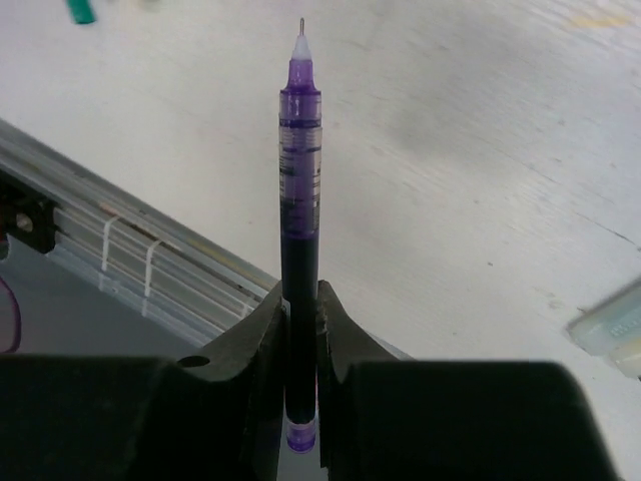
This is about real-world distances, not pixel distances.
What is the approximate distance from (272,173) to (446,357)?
18.7 centimetres

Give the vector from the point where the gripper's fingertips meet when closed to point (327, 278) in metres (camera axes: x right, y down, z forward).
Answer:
(0.011, 0.007, 0.149)

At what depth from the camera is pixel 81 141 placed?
316 mm

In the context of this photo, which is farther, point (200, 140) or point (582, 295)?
point (200, 140)

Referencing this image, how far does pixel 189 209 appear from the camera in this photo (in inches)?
12.26

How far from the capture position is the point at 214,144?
0.275m

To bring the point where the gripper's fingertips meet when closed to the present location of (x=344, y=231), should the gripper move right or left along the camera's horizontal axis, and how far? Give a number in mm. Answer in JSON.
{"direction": "right", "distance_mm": 22}

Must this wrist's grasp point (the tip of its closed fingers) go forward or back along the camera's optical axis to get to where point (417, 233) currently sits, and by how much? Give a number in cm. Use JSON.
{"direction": "forward", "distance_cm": 10.6}

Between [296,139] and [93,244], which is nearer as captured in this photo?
[296,139]

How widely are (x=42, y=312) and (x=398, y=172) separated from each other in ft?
1.551

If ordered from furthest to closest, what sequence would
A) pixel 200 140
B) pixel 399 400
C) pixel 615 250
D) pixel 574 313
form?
pixel 200 140 > pixel 574 313 > pixel 615 250 > pixel 399 400

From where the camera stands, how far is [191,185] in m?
0.299

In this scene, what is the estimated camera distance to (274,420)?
99 mm

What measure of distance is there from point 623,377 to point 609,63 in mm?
196

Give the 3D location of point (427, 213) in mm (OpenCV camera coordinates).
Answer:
(67, -20, 246)

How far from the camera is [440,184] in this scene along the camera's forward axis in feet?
0.769

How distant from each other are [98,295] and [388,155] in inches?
13.70

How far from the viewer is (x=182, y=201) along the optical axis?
0.310 m

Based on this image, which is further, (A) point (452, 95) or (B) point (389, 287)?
(B) point (389, 287)

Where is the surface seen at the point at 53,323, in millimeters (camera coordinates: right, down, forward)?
(-330, 95, 479)

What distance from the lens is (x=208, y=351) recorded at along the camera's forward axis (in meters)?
0.084

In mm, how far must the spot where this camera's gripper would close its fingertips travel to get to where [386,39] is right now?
145

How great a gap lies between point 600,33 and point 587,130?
44 mm

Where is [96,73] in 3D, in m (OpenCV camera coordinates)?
(-0.161, -0.124, 0.279)

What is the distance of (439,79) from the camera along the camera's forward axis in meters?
0.208

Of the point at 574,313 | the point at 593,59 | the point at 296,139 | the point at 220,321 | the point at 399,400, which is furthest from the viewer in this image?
the point at 220,321

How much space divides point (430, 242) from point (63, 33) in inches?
11.49
